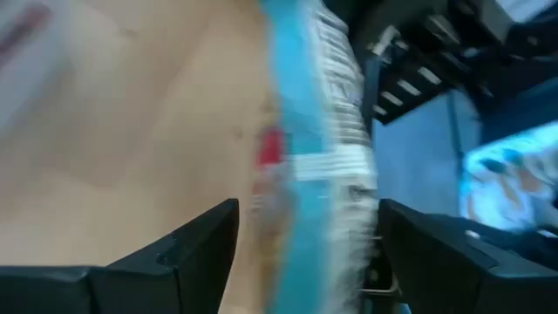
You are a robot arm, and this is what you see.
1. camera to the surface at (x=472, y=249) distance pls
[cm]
6.6 centimetres
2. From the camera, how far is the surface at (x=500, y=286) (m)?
0.053 metres
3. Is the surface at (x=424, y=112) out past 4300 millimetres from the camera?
No
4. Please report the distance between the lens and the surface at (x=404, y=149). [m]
1.803 metres
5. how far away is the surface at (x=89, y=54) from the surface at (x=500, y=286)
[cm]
26.4 centimetres
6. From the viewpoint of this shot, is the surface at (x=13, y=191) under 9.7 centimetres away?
No
